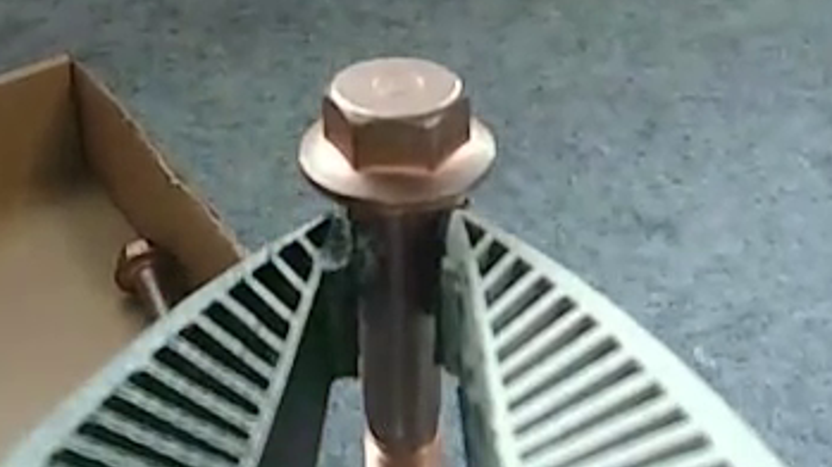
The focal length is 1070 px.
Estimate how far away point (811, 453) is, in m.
0.347
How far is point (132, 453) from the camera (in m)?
0.093
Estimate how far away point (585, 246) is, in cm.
40.5
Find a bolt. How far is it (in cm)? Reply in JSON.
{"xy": [146, 265], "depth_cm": 35.5}
